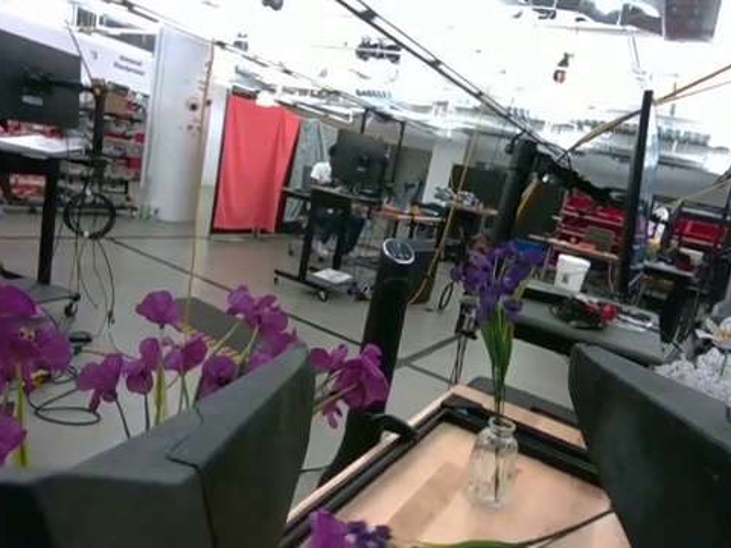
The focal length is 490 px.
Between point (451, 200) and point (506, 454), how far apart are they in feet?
15.13

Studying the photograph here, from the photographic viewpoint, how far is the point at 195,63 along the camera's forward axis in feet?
17.73

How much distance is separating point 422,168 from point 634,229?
14.204ft

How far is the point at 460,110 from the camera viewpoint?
5.11 m

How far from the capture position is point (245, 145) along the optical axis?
5600 mm

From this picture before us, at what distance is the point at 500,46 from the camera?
189.17 inches

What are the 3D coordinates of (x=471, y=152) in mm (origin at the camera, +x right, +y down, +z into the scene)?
(1108, -1261, 5089)

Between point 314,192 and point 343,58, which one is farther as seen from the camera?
point 343,58

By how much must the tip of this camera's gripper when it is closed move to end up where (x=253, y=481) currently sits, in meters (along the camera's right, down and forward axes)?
(-0.034, 0.011, -0.035)

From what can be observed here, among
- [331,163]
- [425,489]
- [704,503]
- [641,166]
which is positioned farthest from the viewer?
[331,163]

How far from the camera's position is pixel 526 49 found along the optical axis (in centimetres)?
474.9

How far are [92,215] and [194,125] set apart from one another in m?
2.86

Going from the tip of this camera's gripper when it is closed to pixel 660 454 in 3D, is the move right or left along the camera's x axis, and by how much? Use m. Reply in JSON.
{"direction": "right", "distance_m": 0.027}

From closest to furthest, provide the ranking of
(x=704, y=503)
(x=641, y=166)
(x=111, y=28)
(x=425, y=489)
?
1. (x=704, y=503)
2. (x=425, y=489)
3. (x=641, y=166)
4. (x=111, y=28)

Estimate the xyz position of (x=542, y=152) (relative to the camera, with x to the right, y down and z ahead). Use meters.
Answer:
(0.423, -0.288, 1.148)

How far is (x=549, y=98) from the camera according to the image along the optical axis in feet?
15.70

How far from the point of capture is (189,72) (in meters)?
5.41

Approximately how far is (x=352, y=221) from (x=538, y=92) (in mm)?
2273

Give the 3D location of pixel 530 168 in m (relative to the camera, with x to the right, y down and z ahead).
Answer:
(0.395, -0.252, 1.154)

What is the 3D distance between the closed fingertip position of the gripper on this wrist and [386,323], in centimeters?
164.6

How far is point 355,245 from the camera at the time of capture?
15.619 feet

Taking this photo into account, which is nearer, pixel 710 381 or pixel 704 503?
pixel 704 503

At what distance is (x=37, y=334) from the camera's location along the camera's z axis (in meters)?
0.24

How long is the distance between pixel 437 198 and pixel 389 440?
15.125 ft

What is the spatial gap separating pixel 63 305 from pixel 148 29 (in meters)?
3.56

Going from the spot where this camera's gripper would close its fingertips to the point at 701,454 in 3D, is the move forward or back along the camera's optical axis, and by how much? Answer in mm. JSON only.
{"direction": "back", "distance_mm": 45}

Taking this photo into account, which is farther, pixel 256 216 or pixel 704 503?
pixel 256 216
